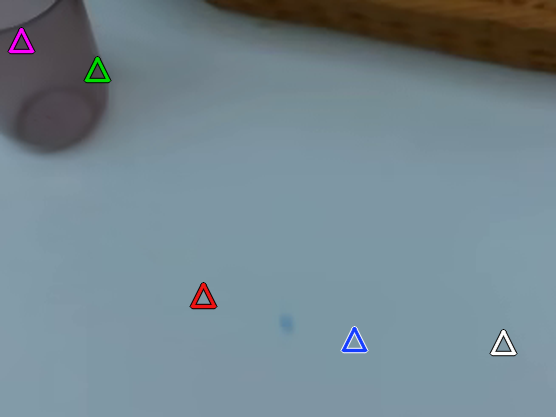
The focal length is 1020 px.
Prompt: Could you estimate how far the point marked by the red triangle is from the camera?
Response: ~17.1 inches

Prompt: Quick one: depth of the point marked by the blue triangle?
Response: ~16.5 inches

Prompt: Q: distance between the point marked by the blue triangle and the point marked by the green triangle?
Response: ~6.7 inches

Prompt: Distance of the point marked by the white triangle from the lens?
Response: ~16.3 inches

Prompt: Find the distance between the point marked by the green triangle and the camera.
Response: ~18.5 inches

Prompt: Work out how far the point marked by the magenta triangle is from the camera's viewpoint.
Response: ~16.4 inches

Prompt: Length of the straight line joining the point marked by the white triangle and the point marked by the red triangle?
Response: ~4.9 inches

